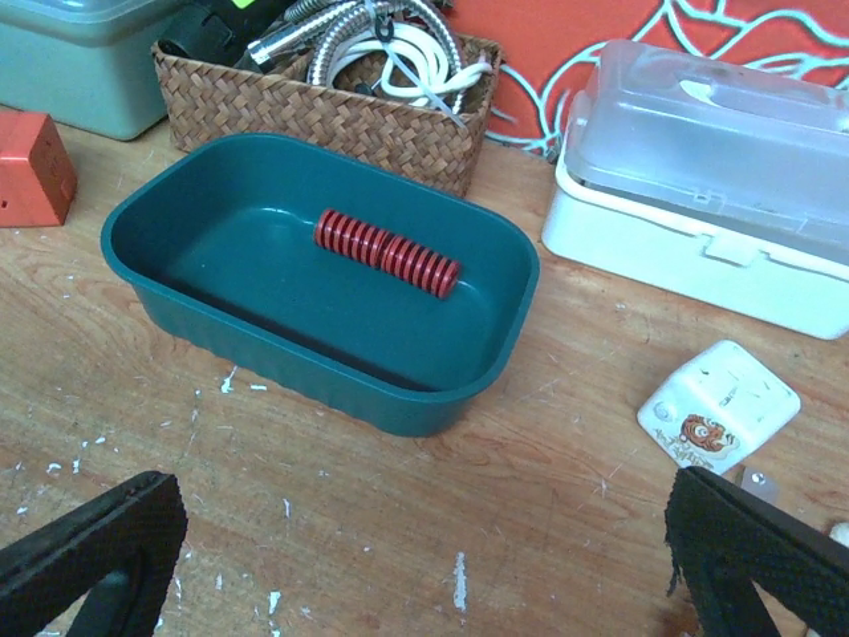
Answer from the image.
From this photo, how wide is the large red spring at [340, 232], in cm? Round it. Roughly 3 centimeters.
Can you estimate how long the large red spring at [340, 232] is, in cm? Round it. 11 centimeters end to end.
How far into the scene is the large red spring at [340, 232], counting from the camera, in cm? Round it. Maybe 37 centimeters.
